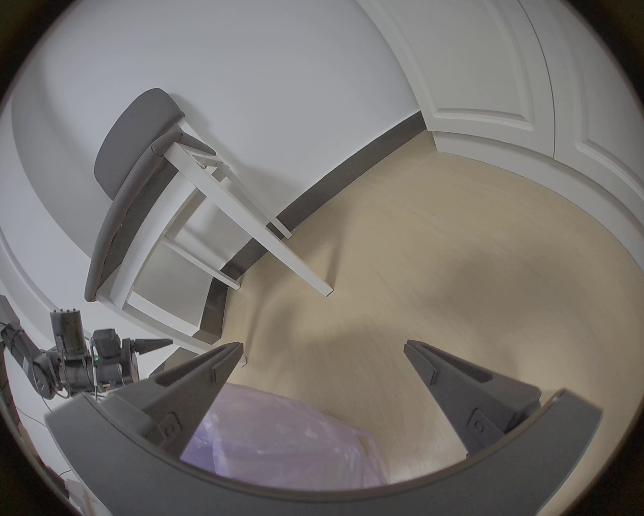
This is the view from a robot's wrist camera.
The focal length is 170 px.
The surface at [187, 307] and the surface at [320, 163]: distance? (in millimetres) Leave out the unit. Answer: 749
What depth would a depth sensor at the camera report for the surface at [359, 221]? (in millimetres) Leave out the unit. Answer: 517
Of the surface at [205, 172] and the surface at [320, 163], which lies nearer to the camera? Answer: surface at [205, 172]
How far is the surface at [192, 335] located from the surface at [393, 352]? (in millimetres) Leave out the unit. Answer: 689
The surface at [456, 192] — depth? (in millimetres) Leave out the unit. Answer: 360
